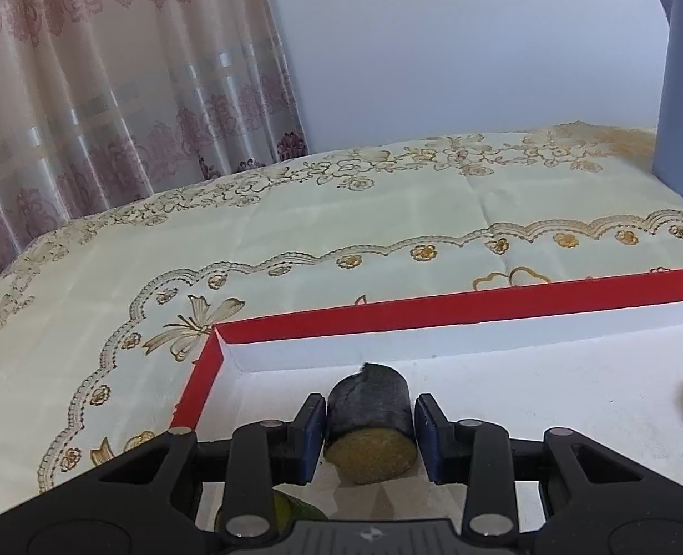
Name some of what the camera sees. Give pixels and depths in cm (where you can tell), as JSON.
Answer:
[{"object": "red tray", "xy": [430, 304], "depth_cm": 19.0}, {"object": "dark sugarcane chunk", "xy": [370, 424], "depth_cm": 12.6}, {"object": "curtain", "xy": [97, 74], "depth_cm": 68.0}, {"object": "green fruit", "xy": [291, 510]}]

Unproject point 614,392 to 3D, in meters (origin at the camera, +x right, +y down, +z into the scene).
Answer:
(0.125, 0.052, 0.156)

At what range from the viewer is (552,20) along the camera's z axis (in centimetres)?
75.1

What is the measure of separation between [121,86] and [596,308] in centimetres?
92.4

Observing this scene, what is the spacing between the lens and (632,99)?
2.557ft

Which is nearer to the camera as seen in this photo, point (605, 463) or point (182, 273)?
point (605, 463)

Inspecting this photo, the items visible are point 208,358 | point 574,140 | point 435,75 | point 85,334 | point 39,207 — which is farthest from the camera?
point 435,75

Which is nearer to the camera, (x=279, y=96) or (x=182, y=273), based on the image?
(x=182, y=273)

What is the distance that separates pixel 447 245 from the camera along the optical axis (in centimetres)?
28.5

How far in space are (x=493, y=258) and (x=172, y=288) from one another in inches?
9.64

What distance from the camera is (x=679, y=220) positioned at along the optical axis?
0.256 meters

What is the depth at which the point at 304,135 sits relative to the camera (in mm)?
1224

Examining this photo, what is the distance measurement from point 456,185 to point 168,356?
0.280 metres

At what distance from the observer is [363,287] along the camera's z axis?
10.42 inches

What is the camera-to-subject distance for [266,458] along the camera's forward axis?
0.263 feet

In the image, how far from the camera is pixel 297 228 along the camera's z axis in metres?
0.354

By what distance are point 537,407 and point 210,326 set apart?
0.205 m

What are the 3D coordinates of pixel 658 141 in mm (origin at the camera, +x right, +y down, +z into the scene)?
(315, -145, 313)
